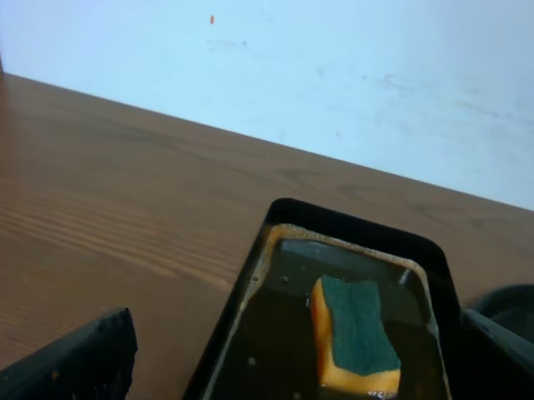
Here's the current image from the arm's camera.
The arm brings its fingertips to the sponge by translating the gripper 4.6 cm to the right, 13.7 cm down and 10.5 cm forward.
